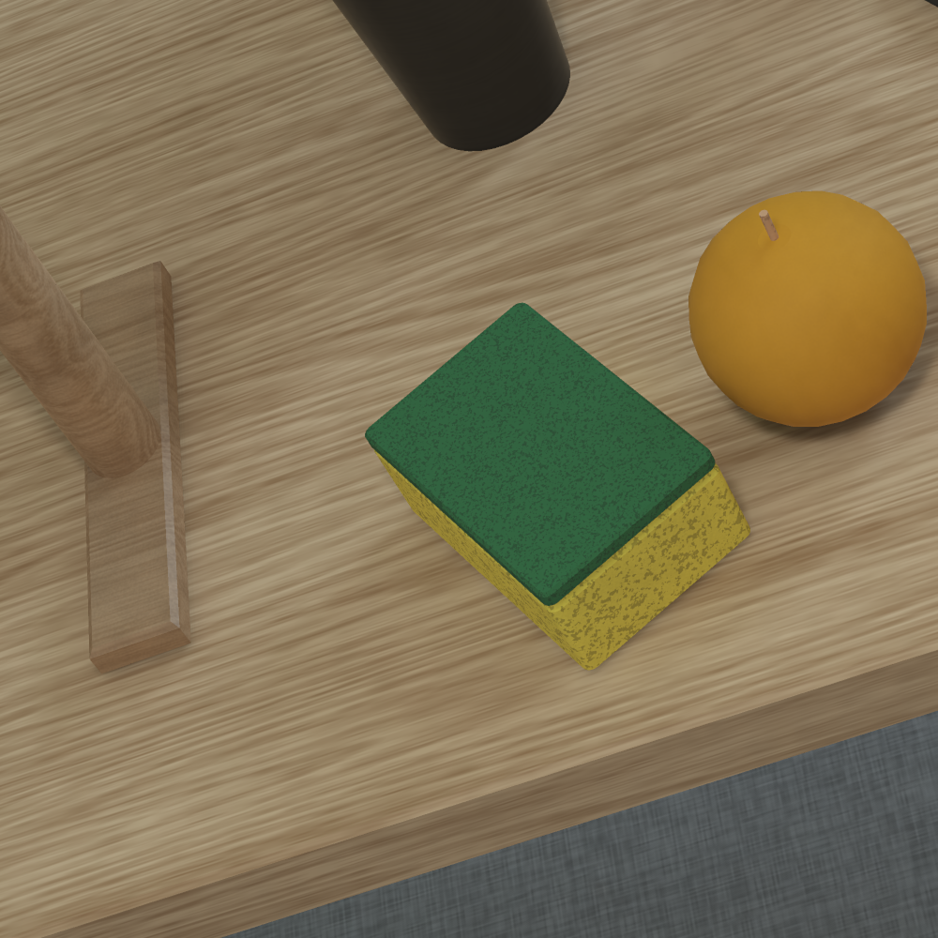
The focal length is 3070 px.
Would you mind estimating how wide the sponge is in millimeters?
71 mm
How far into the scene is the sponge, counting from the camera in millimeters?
856 mm
